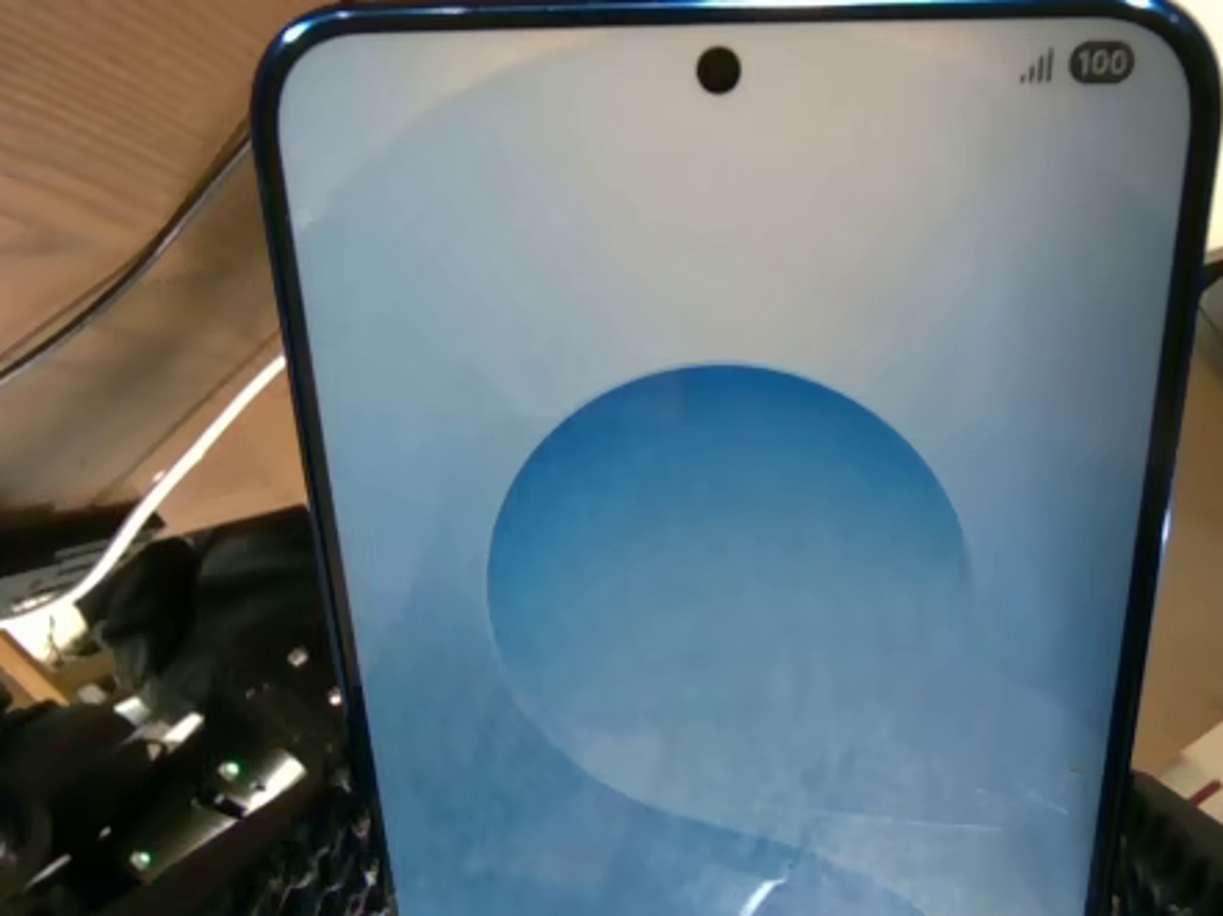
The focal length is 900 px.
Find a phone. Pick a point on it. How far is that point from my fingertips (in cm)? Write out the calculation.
Where the fingertips would meet: at (731, 817), depth ≈ 9.5 cm
Phone: at (737, 267), depth ≈ 7.2 cm
Ahead = object depth − fingertip depth = 7.2 − 9.5 = -2.3 cm
Right of the fingertips ≈ 0.1 cm
Down from the fingertips ≈ -5.2 cm
Straight-line distance = √(ahead² + right² + down²) = √((-2.3)² + 0.1² + (-5.2)²) = 5.7 cm
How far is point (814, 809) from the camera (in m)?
0.087
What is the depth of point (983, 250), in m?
0.071
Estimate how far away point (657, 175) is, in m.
0.070
